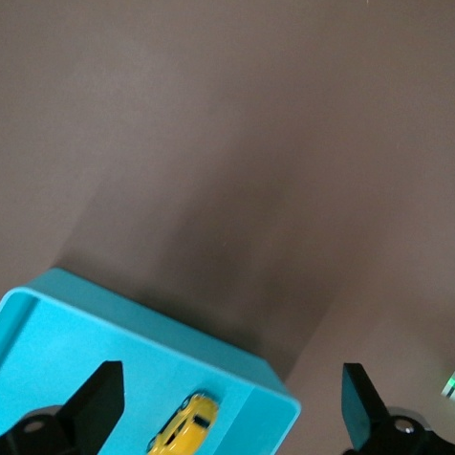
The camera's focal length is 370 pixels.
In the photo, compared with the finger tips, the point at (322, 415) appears lower.
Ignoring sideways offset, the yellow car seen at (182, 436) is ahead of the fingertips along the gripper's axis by 10.7 inches.
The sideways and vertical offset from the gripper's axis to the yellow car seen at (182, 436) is 3.3 inches to the left and 8.6 inches down.
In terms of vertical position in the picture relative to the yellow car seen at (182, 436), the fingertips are further up.
